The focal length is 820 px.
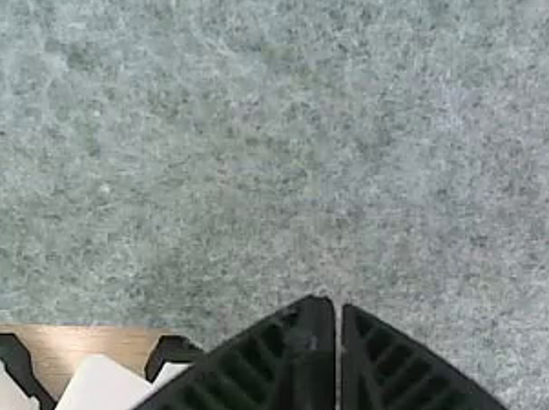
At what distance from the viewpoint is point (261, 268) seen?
9.07 inches

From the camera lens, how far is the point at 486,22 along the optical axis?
197 mm

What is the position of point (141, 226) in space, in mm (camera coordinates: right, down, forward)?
(-35, 6, 229)

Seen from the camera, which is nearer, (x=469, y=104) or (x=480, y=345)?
(x=469, y=104)

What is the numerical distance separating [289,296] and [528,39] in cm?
9.6

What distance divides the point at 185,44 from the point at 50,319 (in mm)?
89

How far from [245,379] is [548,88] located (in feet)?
0.411

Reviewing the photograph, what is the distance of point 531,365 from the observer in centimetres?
23.5

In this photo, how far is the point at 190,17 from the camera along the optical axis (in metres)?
0.205

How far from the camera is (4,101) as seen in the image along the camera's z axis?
0.219 metres

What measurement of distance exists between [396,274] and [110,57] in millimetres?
94

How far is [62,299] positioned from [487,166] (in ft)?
0.403

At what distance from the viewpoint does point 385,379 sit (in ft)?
0.380

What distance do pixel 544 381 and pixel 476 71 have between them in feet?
0.320

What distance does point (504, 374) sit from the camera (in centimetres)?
23.7

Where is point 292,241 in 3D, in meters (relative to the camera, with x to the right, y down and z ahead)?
(0.005, 0.010, 0.226)

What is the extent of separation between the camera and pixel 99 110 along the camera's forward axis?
0.712 feet

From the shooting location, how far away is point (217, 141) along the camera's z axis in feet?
0.712

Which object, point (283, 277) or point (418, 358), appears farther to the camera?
point (283, 277)

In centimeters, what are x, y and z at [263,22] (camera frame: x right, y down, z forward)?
(-0.3, -4.5, 20.3)

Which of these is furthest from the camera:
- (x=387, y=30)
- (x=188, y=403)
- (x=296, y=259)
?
(x=296, y=259)

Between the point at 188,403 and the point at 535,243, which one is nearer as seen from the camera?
the point at 188,403

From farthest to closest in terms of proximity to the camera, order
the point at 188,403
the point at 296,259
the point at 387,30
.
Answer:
the point at 296,259
the point at 387,30
the point at 188,403
